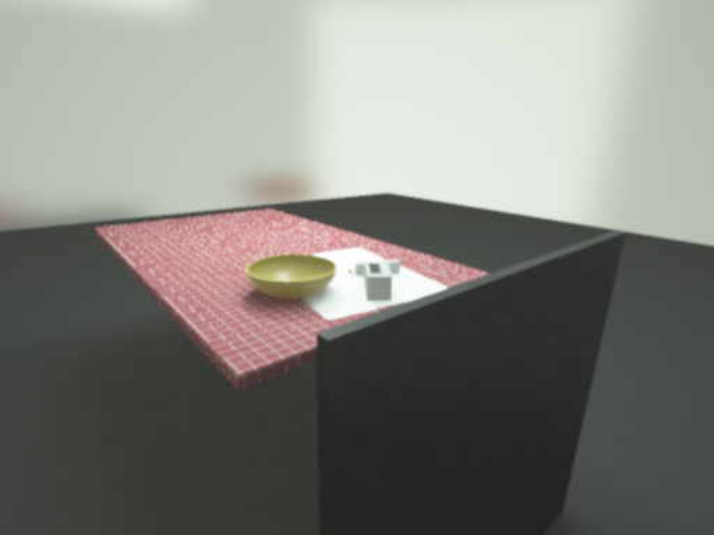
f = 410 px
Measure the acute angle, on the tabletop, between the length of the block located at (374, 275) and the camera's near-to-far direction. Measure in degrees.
around 3°
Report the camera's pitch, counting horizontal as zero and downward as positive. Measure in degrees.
around 18°
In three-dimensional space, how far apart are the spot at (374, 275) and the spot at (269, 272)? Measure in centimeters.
around 28.1 centimetres
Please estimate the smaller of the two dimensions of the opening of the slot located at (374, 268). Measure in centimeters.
around 2.7 centimetres
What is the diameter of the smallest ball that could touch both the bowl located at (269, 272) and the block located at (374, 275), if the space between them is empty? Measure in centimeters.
around 6.8 centimetres
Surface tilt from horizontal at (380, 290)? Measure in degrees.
around 90°
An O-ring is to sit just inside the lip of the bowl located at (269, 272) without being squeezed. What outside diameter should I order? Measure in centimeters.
around 20.5 centimetres
